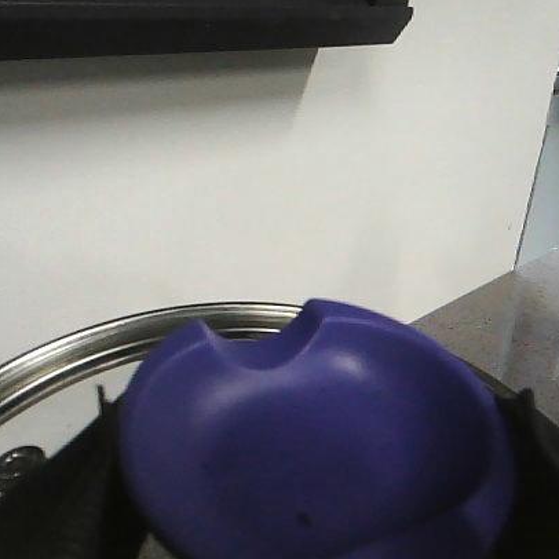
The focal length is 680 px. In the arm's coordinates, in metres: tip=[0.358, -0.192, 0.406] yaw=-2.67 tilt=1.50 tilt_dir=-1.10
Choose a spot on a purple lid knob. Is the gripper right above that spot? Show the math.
Purple lid knob: pixel (311, 455)
Where the gripper would land: (324, 439)
Error right in the picture ≈ -0.002 m
Error up in the picture ≈ -0.013 m
Picture right, in the arm's axes = (cos(yaw), sin(yaw)) = (cos(-2.67), sin(-2.67)) = (-0.891, -0.454)
Picture up, in the arm's axes = (-sin(yaw), cos(yaw)) = (0.454, -0.891)
Move = error right × picture right + error up × picture up = -0.002 × (-0.891, -0.454) + (-0.013) × (0.454, -0.891) = (-0.004, 0.012) m
Target = tip + move = (0.358, -0.192) + (-0.004, 0.012) = (0.354, -0.180) m
Distance to move = √((-0.004)² + 0.012²) = 0.013 m
Lined up (within 0.02 m)? 0.013 < 0.02, so yes
